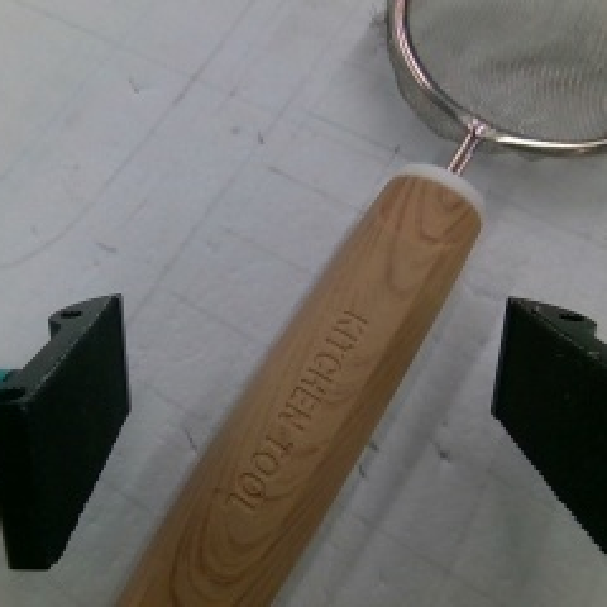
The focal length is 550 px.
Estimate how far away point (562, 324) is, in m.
0.080
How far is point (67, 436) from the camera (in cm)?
7.3
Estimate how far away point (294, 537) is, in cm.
8.8
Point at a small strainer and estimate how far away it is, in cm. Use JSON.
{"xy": [539, 77], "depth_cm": 14.2}
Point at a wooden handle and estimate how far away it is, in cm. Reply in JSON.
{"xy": [259, 491], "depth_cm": 8.8}
